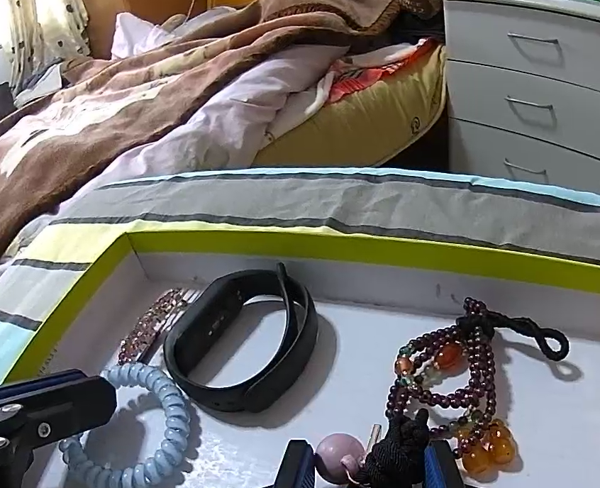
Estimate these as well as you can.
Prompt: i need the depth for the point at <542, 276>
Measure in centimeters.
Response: 14.1 cm.

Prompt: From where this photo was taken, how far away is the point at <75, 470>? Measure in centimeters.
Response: 13.5 cm.

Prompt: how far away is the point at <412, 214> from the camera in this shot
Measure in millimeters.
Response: 228 mm.

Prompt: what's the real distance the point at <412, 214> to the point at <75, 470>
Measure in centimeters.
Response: 20.0 cm.

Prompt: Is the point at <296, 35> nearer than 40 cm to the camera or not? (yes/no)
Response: No.

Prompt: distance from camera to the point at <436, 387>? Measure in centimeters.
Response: 13.9 cm.

